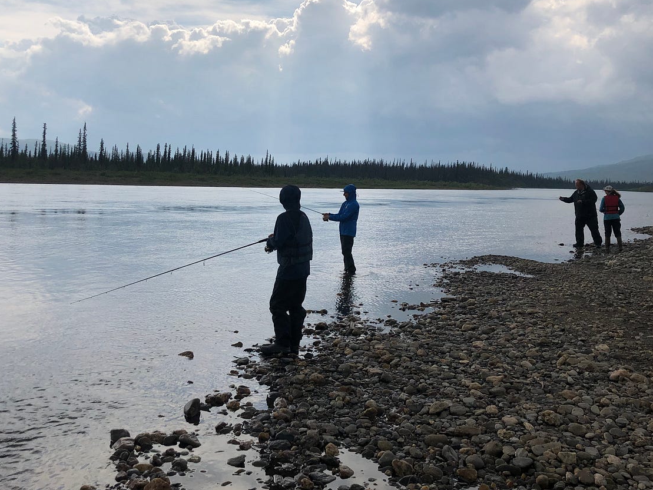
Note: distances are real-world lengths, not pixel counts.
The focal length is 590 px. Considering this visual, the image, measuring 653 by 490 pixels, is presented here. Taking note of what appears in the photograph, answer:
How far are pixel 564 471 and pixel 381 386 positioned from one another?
9.06 ft

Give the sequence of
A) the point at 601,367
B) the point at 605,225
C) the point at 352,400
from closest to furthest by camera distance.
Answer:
1. the point at 352,400
2. the point at 601,367
3. the point at 605,225

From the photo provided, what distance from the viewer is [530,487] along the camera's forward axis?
18.9 feet

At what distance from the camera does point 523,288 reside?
54.2 ft

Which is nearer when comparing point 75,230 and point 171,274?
point 171,274

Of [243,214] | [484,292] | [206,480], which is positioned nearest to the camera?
[206,480]

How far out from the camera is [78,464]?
590 centimetres

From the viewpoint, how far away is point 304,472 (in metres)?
5.97

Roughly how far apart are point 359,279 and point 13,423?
470 inches

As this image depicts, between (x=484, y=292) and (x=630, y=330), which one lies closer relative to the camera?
(x=630, y=330)

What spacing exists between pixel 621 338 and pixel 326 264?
36.1 ft

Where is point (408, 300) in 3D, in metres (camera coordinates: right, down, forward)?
(2.03, 1.37, 14.85)

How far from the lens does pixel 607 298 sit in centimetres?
1492

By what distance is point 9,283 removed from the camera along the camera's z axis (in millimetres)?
14866

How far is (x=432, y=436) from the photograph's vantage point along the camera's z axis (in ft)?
21.4

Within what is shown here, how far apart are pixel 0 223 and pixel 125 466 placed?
2853 centimetres

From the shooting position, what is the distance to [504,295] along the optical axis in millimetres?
15401

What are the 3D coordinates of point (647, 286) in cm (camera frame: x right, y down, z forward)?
(871, 111, 1662)

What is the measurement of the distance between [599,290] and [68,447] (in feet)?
45.7

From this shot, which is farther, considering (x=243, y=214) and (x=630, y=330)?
(x=243, y=214)

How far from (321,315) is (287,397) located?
5.20 meters

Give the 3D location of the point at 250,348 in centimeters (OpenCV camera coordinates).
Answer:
(-131, 178, 1014)

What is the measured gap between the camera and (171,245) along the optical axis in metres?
23.8
